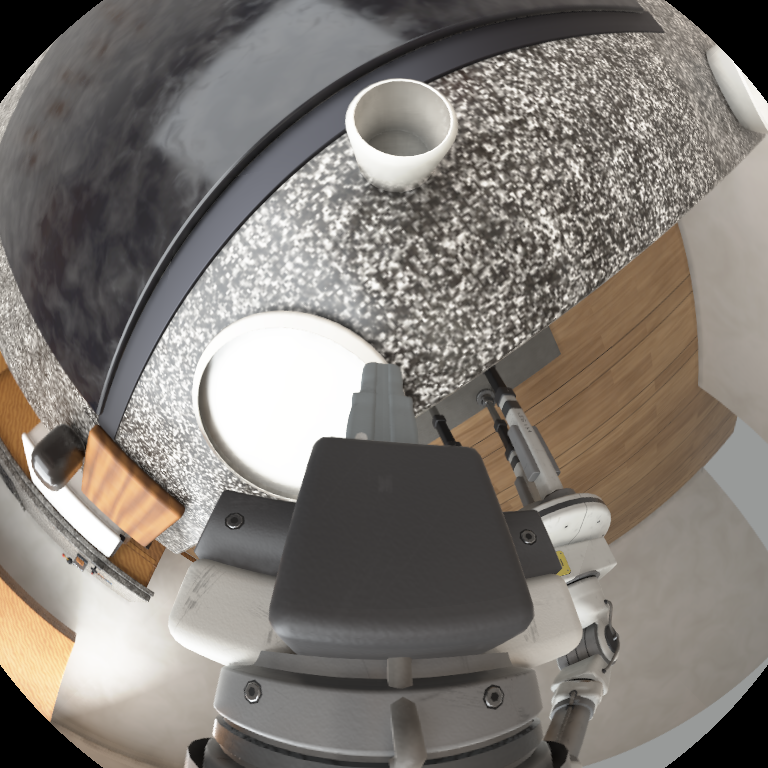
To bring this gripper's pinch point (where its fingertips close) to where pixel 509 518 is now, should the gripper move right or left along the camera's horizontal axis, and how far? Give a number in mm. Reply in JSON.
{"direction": "right", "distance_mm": 33}

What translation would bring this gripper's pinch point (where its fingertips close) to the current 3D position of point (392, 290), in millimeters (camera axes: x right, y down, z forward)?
(9, -82, 88)

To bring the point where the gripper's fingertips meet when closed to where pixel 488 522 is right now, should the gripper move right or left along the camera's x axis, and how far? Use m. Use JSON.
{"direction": "right", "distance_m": 0.016}

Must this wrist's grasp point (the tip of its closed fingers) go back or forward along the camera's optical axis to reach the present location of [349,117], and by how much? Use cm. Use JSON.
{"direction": "back", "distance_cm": 5.3}

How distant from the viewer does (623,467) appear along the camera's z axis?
172.2 cm

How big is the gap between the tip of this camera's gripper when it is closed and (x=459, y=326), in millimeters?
139

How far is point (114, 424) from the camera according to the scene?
32.9 cm

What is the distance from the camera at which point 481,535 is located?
0.110 feet

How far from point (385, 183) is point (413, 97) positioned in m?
0.074

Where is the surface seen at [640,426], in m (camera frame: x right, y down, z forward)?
(1.928, 0.319, 1.530)

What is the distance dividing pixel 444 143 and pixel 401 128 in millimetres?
105

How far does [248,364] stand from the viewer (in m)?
0.286

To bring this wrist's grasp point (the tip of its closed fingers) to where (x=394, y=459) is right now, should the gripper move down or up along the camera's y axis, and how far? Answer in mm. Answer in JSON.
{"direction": "down", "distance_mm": 17}

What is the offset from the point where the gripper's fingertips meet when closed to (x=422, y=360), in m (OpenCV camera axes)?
(0.041, -0.019, 0.120)

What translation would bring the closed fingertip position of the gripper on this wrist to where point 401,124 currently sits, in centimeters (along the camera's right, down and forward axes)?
(1.6, -21.6, 0.5)

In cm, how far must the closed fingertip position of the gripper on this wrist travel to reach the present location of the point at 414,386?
13.8

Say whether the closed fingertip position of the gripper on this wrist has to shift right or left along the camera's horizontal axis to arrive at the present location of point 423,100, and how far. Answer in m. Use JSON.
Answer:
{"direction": "right", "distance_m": 0.028}

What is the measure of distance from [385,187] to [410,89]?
8.9 centimetres

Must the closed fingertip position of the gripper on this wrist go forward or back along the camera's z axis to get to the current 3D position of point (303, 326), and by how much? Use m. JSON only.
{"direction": "forward", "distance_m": 0.082}

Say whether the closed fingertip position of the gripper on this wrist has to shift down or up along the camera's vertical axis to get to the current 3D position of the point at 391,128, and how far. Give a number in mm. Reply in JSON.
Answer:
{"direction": "up", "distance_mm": 219}
